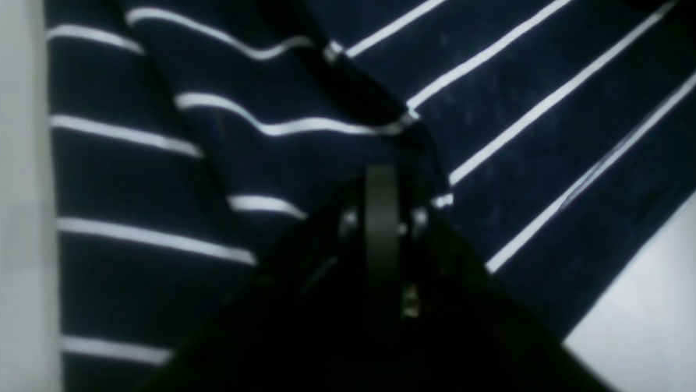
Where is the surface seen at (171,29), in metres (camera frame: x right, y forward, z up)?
(-0.058, 0.147, 0.055)

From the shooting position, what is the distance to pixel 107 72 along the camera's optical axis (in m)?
0.143

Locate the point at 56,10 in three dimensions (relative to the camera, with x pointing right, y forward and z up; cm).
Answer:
(-9.3, 14.4, 5.9)

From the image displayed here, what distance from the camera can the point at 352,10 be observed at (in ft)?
0.539

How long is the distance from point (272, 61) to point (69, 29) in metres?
0.064

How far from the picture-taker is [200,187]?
0.137 meters

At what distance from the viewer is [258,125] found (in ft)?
0.465

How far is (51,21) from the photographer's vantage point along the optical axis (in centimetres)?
14.3

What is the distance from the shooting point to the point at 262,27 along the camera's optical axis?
0.158 meters

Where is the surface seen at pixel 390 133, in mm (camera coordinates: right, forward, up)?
(15, 147, 21)

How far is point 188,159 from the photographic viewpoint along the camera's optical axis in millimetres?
139

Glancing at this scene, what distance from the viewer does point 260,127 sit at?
0.465ft

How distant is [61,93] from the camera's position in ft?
0.449
